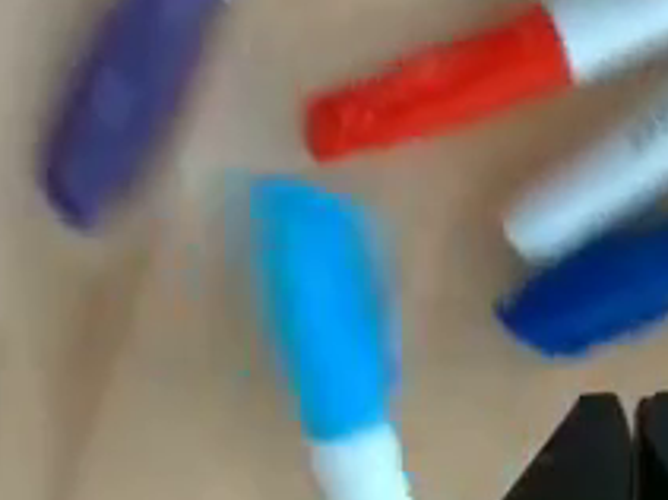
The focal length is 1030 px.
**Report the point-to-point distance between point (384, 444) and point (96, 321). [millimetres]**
46 mm

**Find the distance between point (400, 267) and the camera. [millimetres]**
159 mm

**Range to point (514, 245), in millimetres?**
154 mm

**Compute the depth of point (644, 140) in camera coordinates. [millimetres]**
146 mm

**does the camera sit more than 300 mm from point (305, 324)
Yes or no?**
No

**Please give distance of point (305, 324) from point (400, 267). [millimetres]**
17 mm

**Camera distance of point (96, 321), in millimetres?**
162 mm

